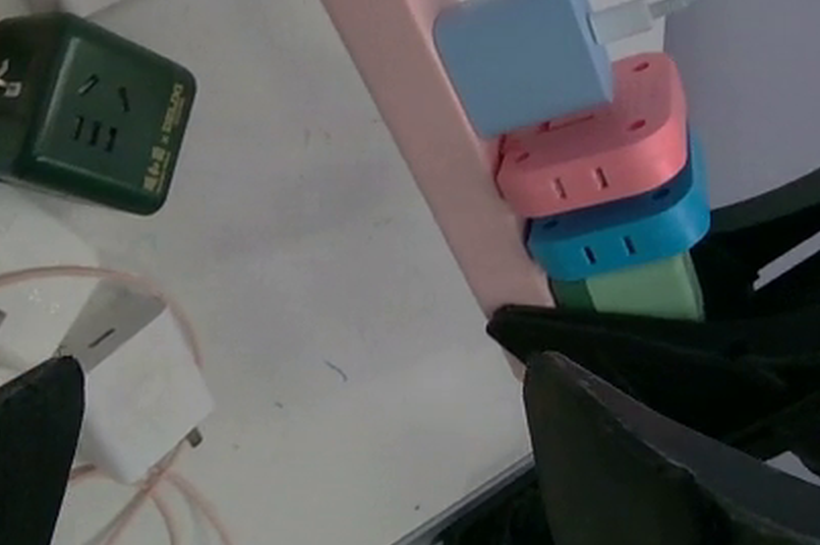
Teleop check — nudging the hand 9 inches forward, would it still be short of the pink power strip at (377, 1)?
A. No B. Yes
A
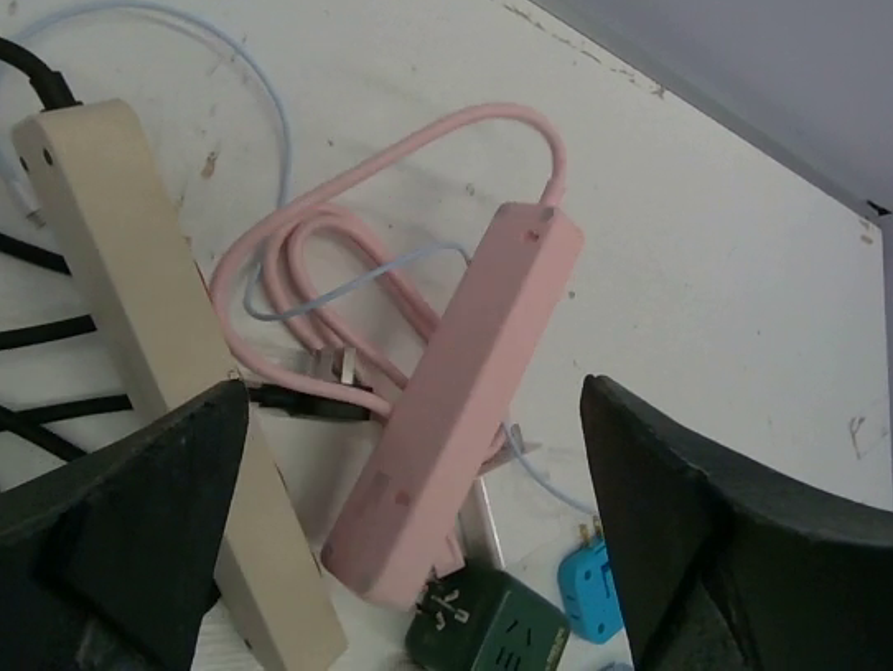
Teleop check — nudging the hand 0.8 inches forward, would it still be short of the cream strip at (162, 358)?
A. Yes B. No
A
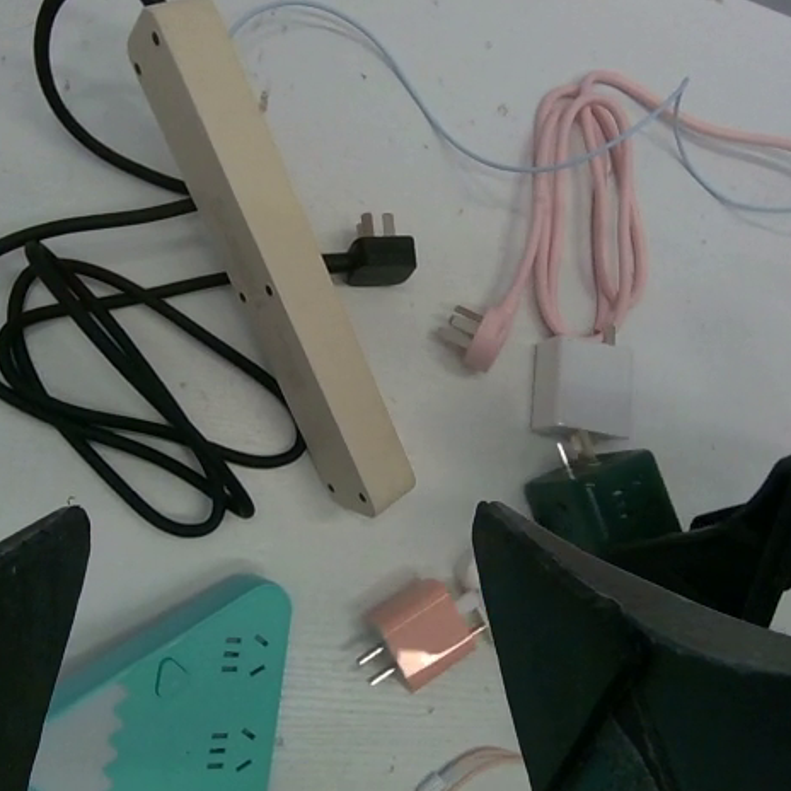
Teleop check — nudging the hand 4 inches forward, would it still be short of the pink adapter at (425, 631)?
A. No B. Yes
A
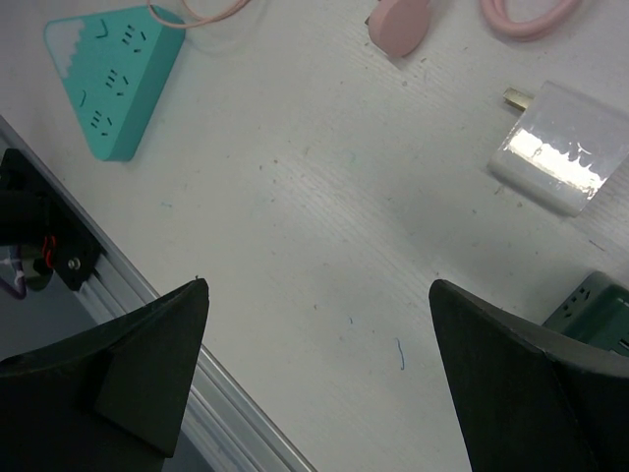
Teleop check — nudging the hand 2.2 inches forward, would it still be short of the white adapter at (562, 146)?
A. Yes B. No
A
